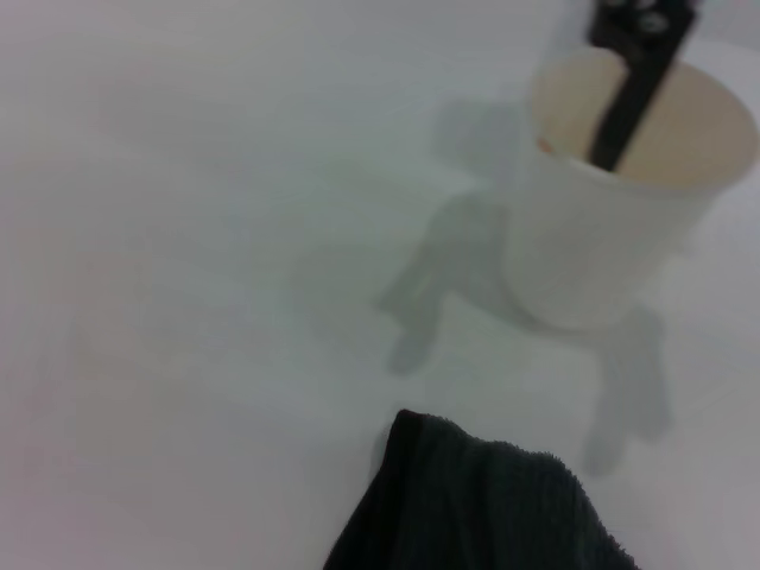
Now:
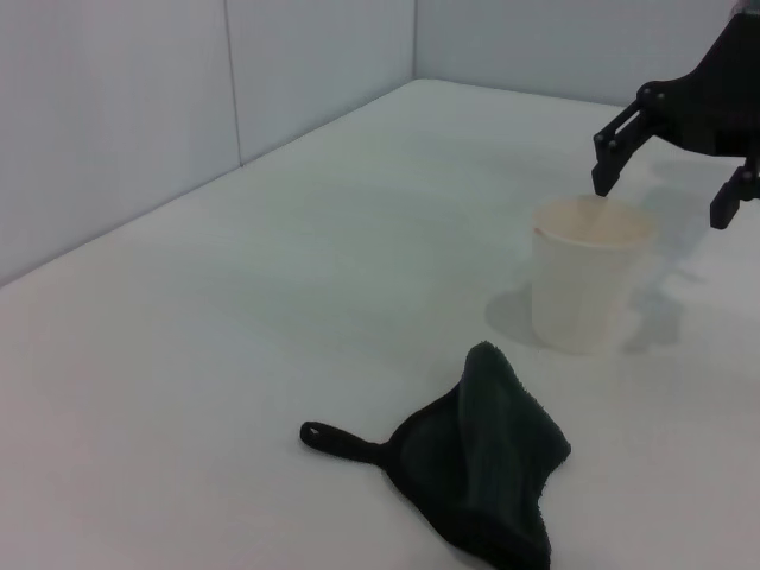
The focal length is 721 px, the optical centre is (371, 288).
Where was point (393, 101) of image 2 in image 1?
out of view
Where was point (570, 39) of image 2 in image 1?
out of view
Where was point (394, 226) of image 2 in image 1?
[279, 50]
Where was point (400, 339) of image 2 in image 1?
[288, 308]
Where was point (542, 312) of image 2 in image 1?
[530, 266]
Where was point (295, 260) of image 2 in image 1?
[104, 128]
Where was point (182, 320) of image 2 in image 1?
out of view
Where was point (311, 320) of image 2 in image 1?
[129, 269]
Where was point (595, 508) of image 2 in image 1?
out of view
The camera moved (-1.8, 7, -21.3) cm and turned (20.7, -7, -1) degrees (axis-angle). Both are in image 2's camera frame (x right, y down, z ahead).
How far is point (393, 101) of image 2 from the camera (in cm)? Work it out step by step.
Same point in image 1: out of view, so can't triangulate
Estimated depth ~ 90.4 cm
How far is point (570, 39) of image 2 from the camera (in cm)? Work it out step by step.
Same point in image 1: out of view, so can't triangulate
Estimated depth ~ 88.8 cm
